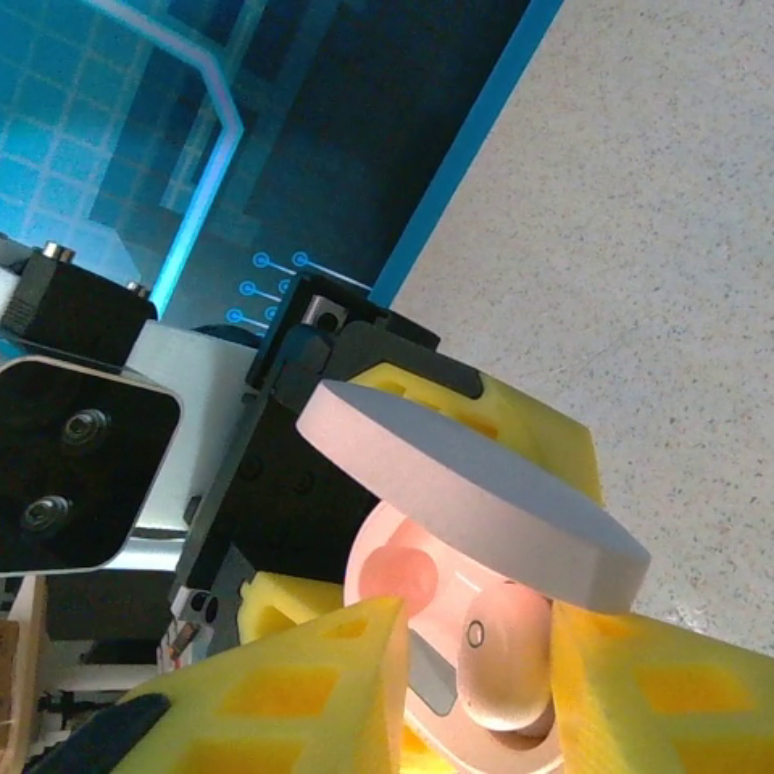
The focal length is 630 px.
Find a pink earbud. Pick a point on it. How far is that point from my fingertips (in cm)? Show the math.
Where the fingertips would meet: pixel (481, 628), depth ≈ 9.3 cm
Pink earbud: pixel (507, 663), depth ≈ 9.2 cm
Forward = object depth − fingertip depth = 9.2 − 9.3 = -0.1 cm
Right of the fingertips ≈ 0.4 cm
Down from the fingertips ≈ 0.5 cm
Straight-line distance = √(forward² + right² + down²) = √((-0.1)² + 0.4² + 0.5²) = 0.6 cm
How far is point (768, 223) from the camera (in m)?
0.39
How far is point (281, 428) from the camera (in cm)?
15.4
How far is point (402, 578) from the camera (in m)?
0.12
